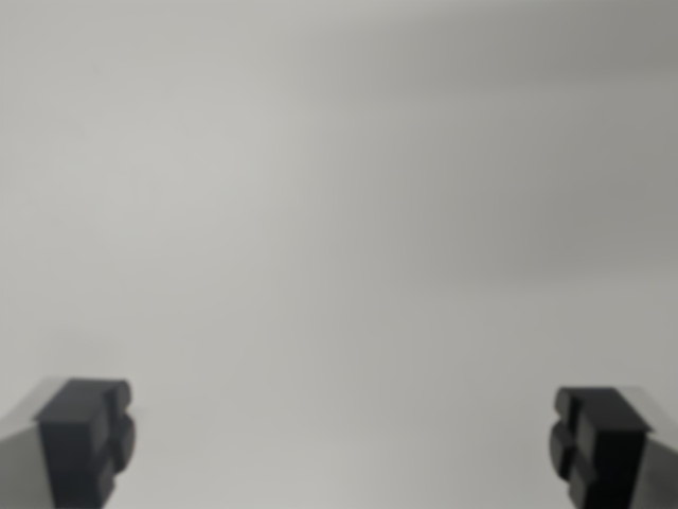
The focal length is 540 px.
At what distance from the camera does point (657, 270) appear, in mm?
429 millimetres
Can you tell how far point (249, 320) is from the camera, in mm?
452 millimetres
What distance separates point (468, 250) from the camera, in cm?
43 centimetres
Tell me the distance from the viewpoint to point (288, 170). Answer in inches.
16 inches
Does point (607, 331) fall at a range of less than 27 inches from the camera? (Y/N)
Y
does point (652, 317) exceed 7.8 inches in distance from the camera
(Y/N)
Y
